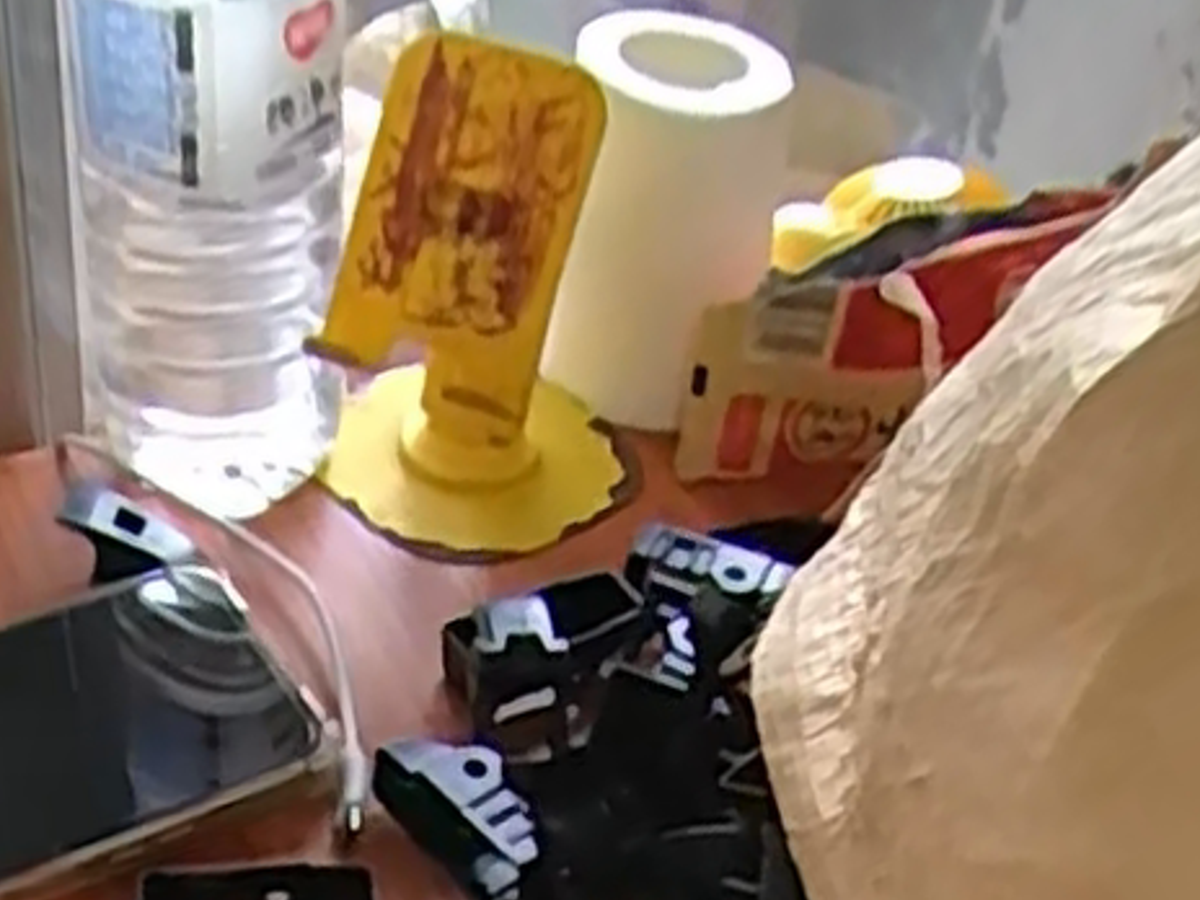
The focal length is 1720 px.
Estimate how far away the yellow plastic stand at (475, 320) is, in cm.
47.9
